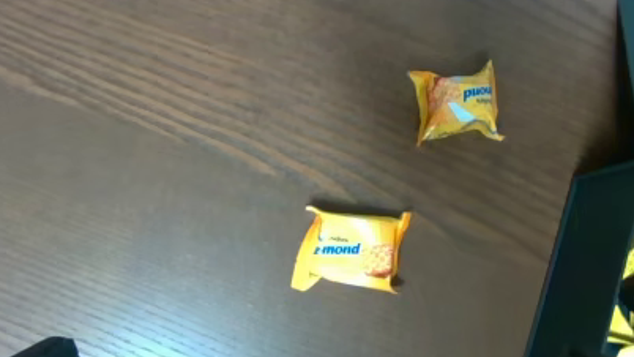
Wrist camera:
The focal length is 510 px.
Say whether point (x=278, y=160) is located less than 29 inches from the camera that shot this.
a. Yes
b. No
a

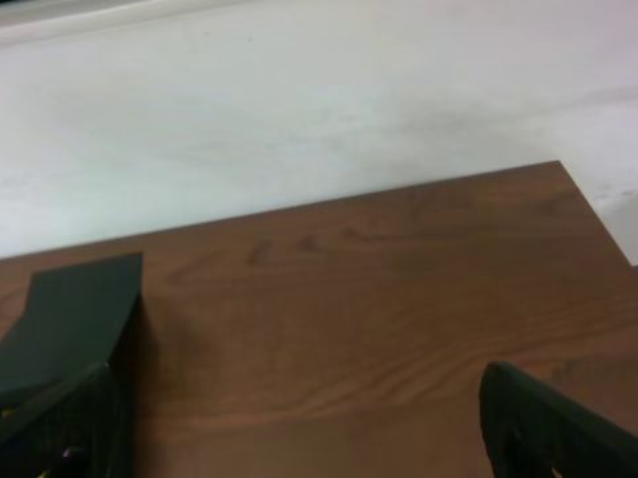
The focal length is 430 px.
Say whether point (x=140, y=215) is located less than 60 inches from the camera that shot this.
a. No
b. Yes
b

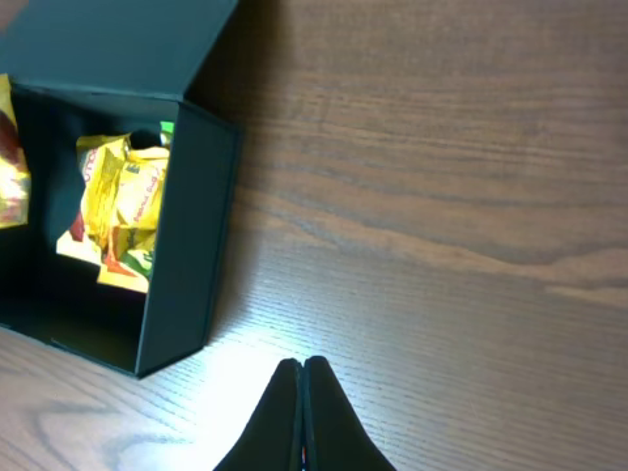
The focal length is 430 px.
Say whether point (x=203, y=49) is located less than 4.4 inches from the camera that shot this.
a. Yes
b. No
b

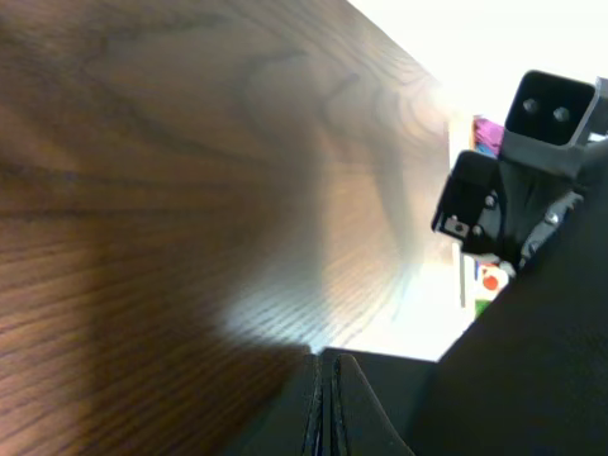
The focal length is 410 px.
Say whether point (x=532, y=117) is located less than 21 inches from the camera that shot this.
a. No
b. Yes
b

